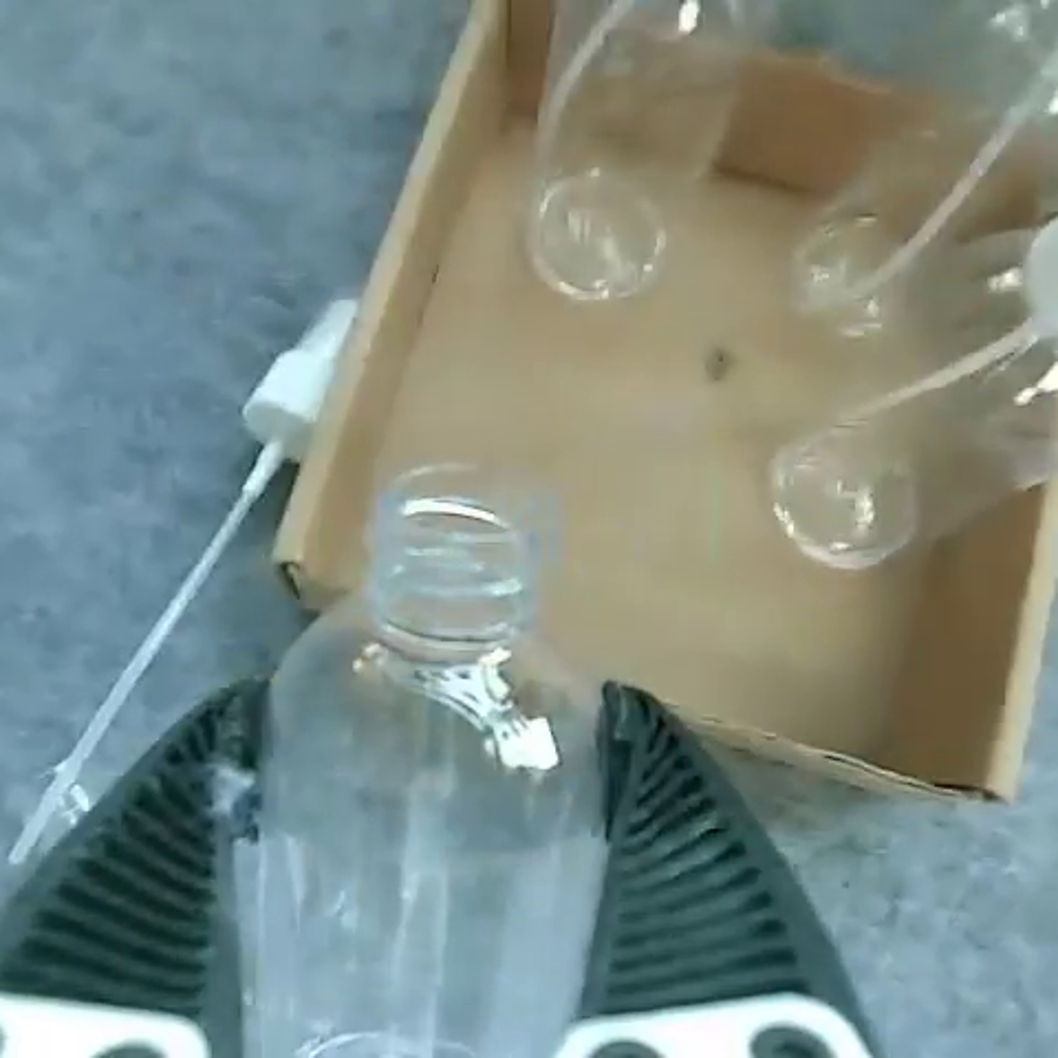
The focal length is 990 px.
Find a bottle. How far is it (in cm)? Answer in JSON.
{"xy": [433, 847], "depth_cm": 11.6}
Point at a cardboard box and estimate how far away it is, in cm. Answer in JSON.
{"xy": [889, 677], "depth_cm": 23.8}
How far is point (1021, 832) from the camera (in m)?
0.232
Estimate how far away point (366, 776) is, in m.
0.114
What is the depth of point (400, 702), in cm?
11.3
